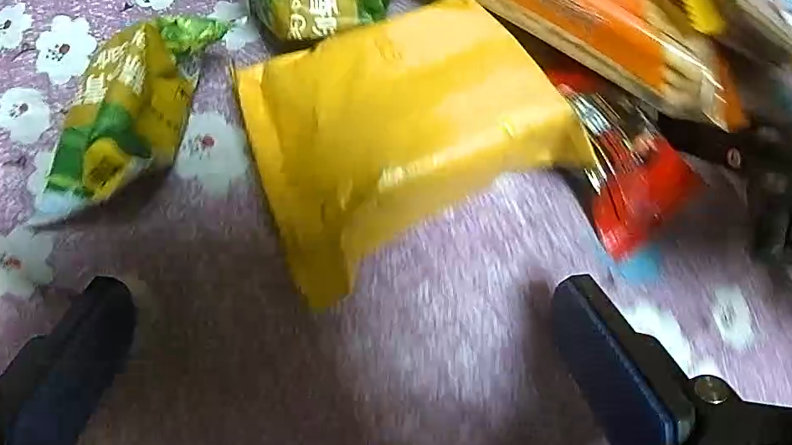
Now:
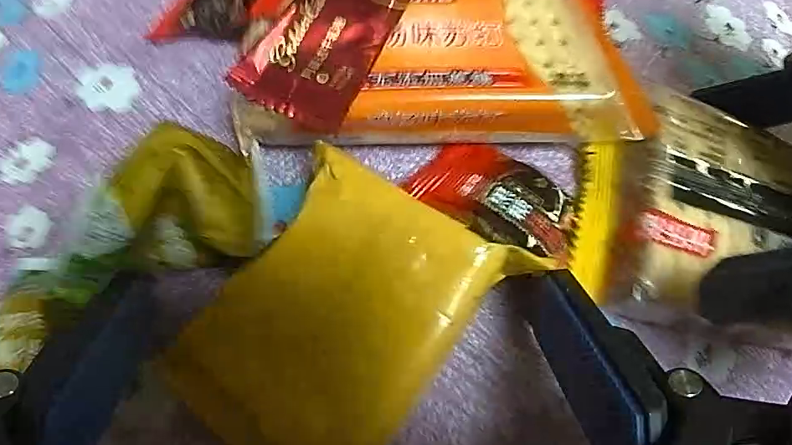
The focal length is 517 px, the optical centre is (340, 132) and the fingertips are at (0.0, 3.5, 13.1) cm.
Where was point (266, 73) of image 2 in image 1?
out of view
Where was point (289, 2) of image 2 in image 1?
out of view
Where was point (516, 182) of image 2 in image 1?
[601, 98]
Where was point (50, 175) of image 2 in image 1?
out of view
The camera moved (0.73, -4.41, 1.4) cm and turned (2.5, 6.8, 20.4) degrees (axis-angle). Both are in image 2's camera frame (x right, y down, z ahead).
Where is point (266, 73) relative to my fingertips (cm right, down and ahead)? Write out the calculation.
Match in image 1: out of view, so can't triangulate
Depth ≈ 13.9 cm
Right of the camera = (x − centre x) × depth / focal length = (266 − 340) × 13.9 / 517 = -2.0 cm
Down from the camera = (y − centre y) × depth / focal length = (73 − 132) × 13.9 / 517 = -1.6 cm
Offset = (right, down, depth) − fingertips = (-2.0, -1.6, 13.9) − (0.0, 3.5, 13.1) = (-2.0, -5.1, 0.8) cm
Between the fingers? no
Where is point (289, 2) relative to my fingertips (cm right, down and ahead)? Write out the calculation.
Match in image 1: out of view, so can't triangulate
Depth ≈ 14.9 cm
Right of the camera ≈ -1.5 cm
Down from the camera ≈ -3.9 cm
Offset = (right, down, depth) − fingertips = (-1.5, -3.9, 14.9) − (0.0, 3.5, 13.1) = (-1.5, -7.4, 1.8) cm
Between the fingers? no
